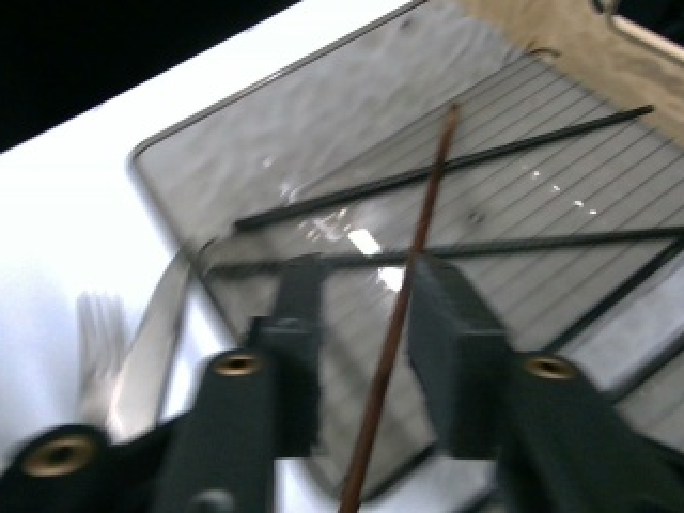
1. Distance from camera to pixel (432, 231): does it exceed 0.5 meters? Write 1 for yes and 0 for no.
0
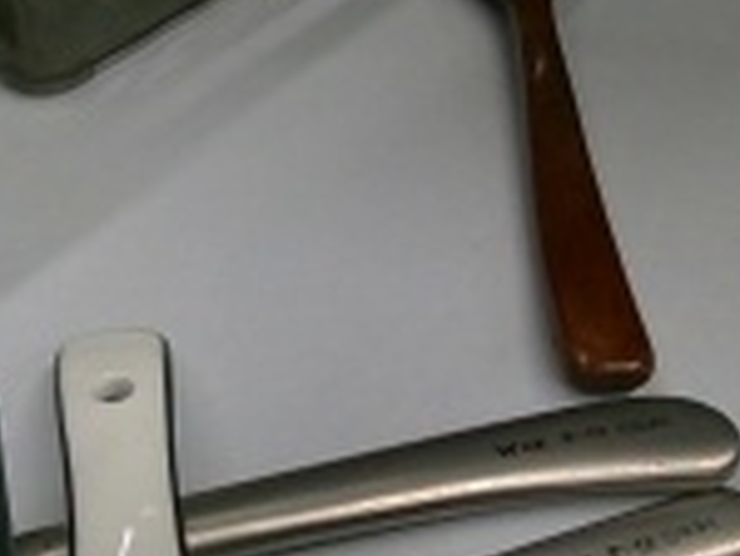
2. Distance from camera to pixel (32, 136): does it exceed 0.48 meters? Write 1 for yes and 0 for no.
0
